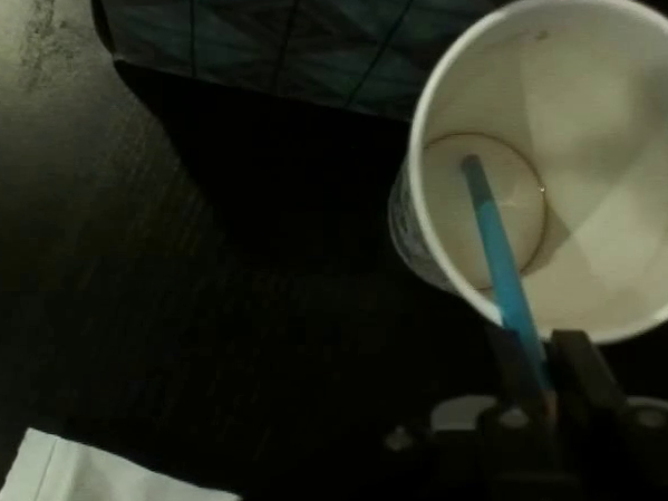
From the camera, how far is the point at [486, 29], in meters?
0.191
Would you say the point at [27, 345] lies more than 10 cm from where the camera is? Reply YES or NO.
YES
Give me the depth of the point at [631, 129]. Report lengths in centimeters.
22.7
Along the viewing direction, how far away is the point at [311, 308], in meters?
0.298
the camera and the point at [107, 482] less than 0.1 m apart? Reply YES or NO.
NO
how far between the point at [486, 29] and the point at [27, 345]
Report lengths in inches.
7.3
